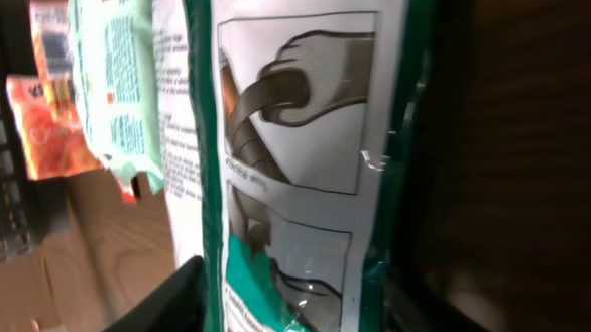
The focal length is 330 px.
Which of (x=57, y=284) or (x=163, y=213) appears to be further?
(x=57, y=284)

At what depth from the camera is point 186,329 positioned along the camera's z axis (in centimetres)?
7.6

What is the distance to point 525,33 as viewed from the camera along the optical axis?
0.209 feet

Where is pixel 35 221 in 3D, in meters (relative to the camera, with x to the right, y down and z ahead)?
(-0.326, 0.070, 0.398)

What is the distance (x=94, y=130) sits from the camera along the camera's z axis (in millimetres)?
171

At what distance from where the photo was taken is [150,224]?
223 millimetres

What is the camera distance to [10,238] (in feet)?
1.253

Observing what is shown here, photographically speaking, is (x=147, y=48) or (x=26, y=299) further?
(x=26, y=299)

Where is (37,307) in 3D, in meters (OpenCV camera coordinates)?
(-0.598, 0.328, 0.738)

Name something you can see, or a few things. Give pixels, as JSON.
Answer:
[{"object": "package", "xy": [300, 134]}]

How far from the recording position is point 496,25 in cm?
6.7

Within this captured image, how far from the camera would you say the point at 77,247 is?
1.412 ft

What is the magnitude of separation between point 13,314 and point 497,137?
3.215 ft

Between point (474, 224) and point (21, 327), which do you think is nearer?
point (474, 224)

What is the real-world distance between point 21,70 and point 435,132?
1.582 feet

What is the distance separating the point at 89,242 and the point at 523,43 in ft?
1.417

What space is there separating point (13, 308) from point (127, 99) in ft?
2.804

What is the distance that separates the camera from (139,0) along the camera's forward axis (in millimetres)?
131
